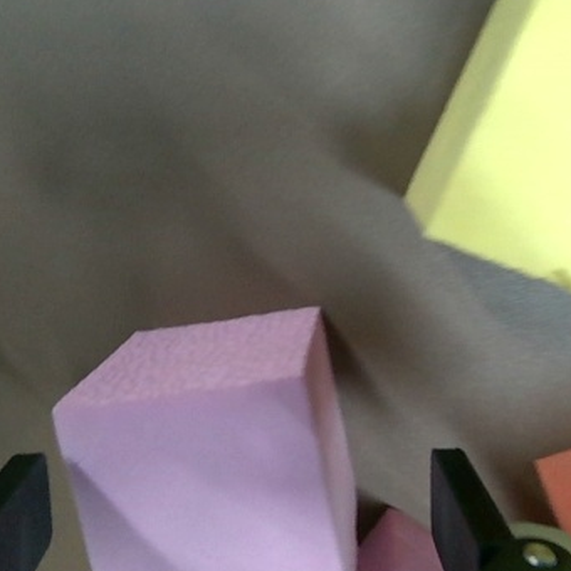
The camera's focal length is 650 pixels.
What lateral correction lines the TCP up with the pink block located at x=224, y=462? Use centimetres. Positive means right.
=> -0.2
